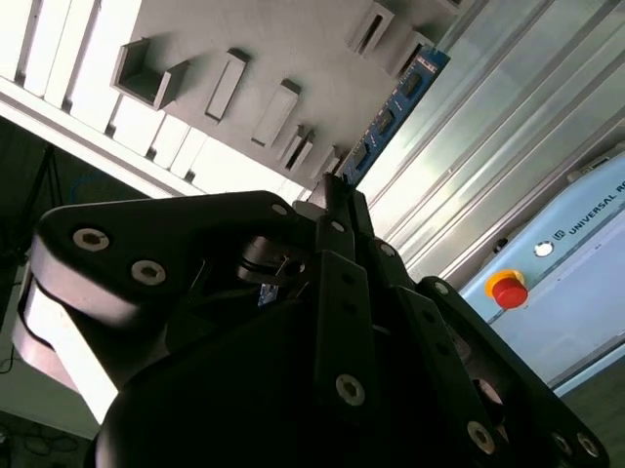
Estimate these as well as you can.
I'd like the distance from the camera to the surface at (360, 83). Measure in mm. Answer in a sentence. Measured from the camera, the surface at (360, 83) is 312 mm away.
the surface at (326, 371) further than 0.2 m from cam No
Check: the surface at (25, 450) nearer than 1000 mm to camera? No
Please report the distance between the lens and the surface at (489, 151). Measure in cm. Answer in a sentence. Looking through the camera, the surface at (489, 151) is about 34.4 cm away.
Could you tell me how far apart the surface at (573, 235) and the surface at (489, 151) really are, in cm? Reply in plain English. Straight-line distance, the surface at (573, 235) to the surface at (489, 151): 10.5 cm.
